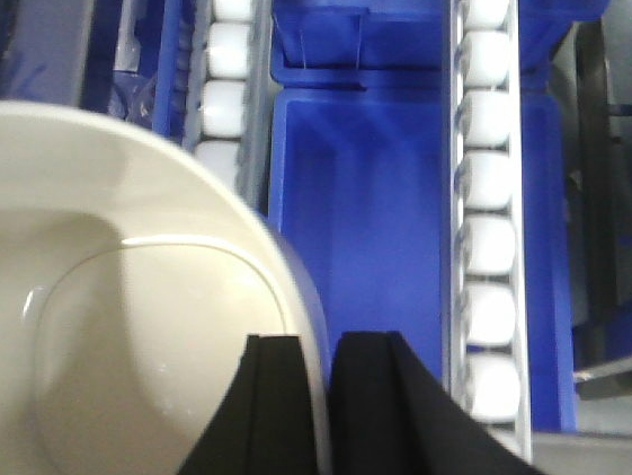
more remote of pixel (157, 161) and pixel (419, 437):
pixel (157, 161)
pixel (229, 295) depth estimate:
17.2 cm
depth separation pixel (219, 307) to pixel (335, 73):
55.8 cm
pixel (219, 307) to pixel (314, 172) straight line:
66.5 cm
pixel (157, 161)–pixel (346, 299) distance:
63.7 cm
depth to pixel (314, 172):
82.6 cm
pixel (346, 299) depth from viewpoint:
75.0 cm
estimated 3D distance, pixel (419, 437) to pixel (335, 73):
69.9 cm
